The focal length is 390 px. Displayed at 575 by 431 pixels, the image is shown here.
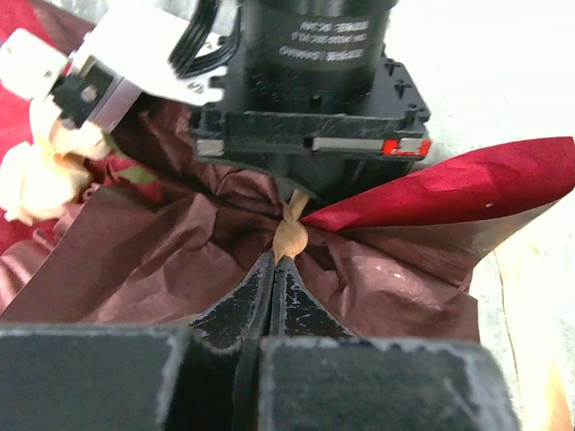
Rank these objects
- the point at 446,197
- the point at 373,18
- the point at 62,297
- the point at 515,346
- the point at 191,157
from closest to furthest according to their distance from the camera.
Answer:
the point at 373,18 → the point at 446,197 → the point at 62,297 → the point at 191,157 → the point at 515,346

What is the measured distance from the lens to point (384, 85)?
0.16 m

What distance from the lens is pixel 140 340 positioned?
3.4 centimetres

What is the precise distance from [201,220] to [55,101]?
89mm

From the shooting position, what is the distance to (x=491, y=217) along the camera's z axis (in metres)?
0.17

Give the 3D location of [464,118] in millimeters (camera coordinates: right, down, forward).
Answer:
(120, -66, 260)

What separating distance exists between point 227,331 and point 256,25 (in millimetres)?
110

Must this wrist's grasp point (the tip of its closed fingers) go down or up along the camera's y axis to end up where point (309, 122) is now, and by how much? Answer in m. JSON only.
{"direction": "up", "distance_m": 0.053}

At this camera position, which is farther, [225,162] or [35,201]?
[35,201]

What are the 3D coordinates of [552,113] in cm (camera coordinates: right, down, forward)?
(18.6, -7.2, 26.6)

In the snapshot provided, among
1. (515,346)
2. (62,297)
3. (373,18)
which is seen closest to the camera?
(373,18)

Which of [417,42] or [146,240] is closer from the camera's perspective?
[146,240]

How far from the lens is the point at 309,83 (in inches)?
5.73

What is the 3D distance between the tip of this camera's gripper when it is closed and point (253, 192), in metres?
0.08

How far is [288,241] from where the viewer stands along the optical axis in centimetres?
20.9

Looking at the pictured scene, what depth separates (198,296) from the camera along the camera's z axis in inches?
8.07

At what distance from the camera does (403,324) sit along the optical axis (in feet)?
0.64

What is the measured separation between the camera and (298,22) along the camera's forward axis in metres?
0.13

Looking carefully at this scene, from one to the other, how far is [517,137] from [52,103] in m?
0.28

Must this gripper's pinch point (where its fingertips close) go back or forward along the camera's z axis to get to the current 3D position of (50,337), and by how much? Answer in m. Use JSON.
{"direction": "back", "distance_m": 0.115}

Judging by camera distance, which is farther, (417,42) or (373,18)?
(417,42)

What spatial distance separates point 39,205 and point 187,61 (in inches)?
4.76

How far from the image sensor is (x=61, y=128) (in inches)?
7.03

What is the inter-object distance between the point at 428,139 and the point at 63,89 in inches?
5.75

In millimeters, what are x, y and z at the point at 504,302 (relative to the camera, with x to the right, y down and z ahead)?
(143, 57, 251)

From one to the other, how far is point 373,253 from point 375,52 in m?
0.10

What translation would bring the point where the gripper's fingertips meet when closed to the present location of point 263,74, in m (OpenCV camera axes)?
(-0.006, -0.073, 0.001)
